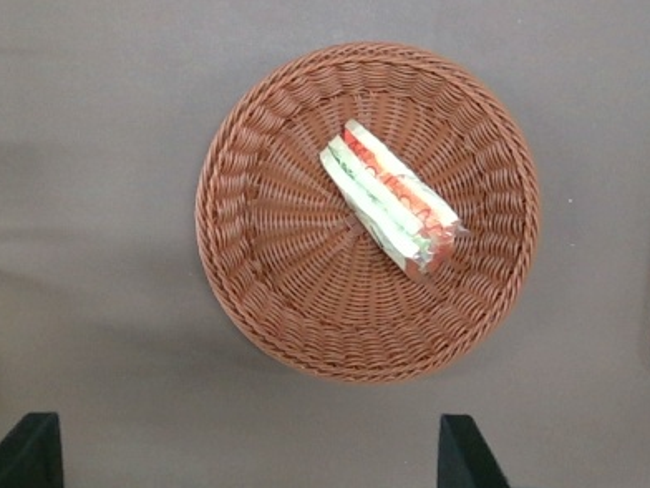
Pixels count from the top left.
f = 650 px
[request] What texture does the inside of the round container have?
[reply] It has a woven wicker texture with strands spreading out from the center.
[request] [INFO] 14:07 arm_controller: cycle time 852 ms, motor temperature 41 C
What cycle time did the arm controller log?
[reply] The logged cycle time was 852 ms.
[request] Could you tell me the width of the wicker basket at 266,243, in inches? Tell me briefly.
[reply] I'd put it at 11.5 inches.
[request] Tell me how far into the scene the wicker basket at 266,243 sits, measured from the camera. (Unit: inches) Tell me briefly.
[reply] 23.4 inches, roughly.
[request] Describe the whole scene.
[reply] A round, reddish-brown wicker basket sits on a plain grey surface, seen from above. Inside it is a single wrapped item in white, red and green that looks like a packaged sandwich. Two dark gripper fingers show at the bottom edge of the photo.
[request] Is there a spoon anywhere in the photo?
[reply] No, there isn't.
